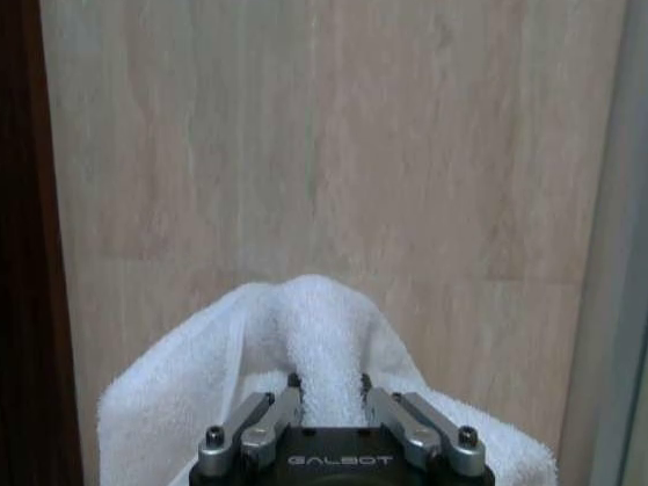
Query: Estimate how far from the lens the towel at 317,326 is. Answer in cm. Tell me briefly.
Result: That's 20.1 centimetres.
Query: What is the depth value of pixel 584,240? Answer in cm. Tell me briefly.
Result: I'd say 39.2 centimetres.
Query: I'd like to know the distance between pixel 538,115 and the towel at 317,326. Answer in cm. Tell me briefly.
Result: Estimated: 30.0 centimetres.
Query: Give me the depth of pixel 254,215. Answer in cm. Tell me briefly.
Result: Estimated at 38.5 centimetres.
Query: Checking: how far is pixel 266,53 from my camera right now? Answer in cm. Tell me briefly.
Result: Approximately 36.3 centimetres.
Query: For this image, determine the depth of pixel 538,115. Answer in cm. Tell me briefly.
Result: It's roughly 37.4 centimetres from the lens.
